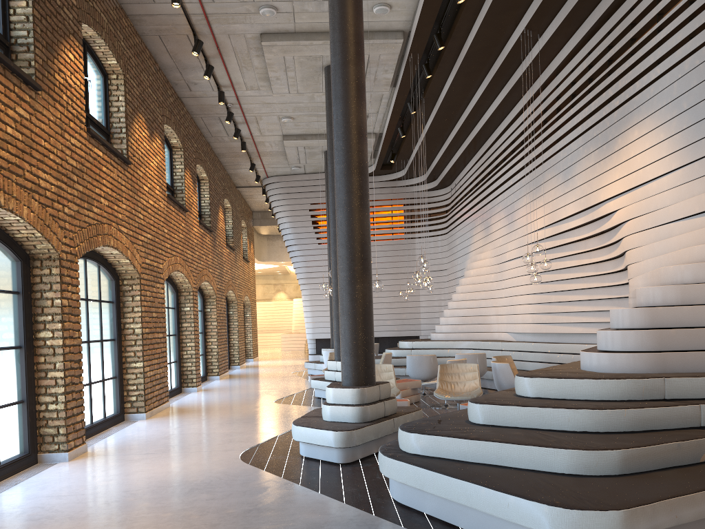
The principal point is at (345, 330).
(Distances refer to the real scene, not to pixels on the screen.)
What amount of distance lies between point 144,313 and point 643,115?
7388 mm

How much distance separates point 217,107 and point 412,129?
4562mm

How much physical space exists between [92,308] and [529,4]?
7421mm

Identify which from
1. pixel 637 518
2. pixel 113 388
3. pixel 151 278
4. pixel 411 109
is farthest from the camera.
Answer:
pixel 411 109

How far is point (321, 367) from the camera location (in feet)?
51.9

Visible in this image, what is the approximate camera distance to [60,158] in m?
6.66

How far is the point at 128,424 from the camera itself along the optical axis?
902 centimetres

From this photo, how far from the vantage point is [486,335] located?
13.1 m

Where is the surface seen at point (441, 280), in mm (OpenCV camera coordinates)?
(2926, -1505, 18459)

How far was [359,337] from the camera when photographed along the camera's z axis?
6.48m

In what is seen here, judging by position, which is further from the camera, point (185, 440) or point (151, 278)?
point (151, 278)

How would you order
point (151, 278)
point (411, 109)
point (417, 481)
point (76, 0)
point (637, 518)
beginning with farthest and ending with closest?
point (411, 109) > point (151, 278) > point (76, 0) > point (417, 481) > point (637, 518)

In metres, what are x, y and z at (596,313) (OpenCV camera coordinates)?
(3.96, -0.26, 9.58)

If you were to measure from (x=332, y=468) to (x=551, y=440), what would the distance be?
7.88ft

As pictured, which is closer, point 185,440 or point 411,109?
point 185,440

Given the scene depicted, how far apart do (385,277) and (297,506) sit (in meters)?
14.9

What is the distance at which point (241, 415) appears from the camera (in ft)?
31.3

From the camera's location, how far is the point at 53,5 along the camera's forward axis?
6.58 metres

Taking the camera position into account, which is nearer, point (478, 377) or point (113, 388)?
point (478, 377)

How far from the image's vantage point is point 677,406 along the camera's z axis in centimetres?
430

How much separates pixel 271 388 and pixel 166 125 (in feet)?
18.9

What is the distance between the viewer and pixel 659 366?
15.7 ft

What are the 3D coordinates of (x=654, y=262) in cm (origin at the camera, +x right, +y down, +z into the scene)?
(329, -72, 646)
